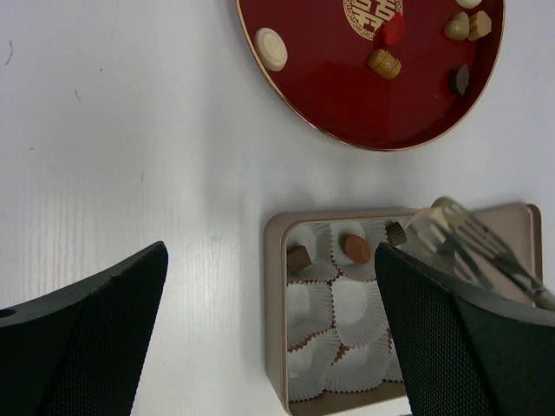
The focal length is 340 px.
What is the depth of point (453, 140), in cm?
39.3
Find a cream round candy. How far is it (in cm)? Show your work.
Location: (270, 48)
Opposite edges: (260, 28), (281, 70)
Span in the image = sqrt((281 - 260)^2 + (70 - 28)^2) = 47 px
Actual span: about 4.0 cm
Distance from the camera = focal length * actual span / span in the image = 340 * 4.0 / 47 = 28.9 cm
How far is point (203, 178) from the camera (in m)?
0.310
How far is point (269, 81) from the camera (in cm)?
30.4
